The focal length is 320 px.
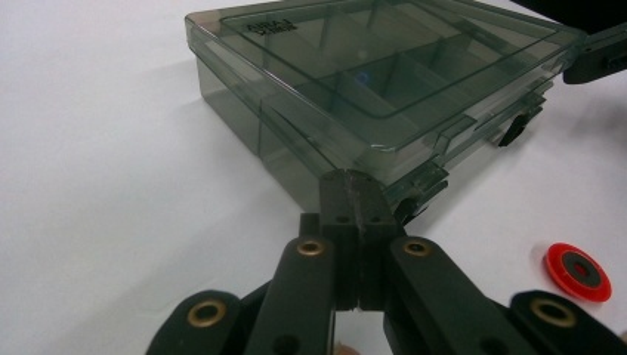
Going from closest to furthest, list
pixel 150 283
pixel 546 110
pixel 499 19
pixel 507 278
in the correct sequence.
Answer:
pixel 150 283 < pixel 507 278 < pixel 499 19 < pixel 546 110

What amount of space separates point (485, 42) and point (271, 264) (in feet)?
0.70

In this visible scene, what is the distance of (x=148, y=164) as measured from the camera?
0.15 m

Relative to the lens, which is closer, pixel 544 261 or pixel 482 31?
pixel 544 261

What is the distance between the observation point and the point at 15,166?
13.9 centimetres

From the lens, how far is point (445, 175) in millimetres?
129

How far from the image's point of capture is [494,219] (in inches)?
6.74

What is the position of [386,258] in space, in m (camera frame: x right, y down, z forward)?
(0.016, 0.017, 0.069)

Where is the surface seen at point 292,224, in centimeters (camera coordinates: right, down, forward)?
(-1.0, 2.1, 14.5)

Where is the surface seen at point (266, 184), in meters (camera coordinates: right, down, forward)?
(-0.023, 0.003, 0.158)

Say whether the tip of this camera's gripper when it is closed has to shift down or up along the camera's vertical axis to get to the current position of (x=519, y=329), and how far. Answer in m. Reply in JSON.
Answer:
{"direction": "down", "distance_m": 0.018}

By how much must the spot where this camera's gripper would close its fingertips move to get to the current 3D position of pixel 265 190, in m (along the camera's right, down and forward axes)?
(-0.033, -0.001, 0.042)

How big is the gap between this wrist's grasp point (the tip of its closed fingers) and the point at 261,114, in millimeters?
57

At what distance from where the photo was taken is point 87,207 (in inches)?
5.23

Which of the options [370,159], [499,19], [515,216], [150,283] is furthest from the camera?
[499,19]

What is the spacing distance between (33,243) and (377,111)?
143mm

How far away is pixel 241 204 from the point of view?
14.8 centimetres

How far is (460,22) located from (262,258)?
23.1cm

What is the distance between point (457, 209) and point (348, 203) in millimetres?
111

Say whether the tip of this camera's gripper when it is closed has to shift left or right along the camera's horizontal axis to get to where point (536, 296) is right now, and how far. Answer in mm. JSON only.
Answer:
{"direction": "right", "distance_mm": 30}

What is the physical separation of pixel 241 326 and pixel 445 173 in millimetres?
102

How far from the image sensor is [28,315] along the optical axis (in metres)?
0.10

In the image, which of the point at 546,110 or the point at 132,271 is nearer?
the point at 132,271

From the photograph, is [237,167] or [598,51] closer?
[237,167]

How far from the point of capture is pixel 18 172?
0.14 m

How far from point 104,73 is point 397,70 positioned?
176mm

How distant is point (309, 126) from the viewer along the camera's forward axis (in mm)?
108
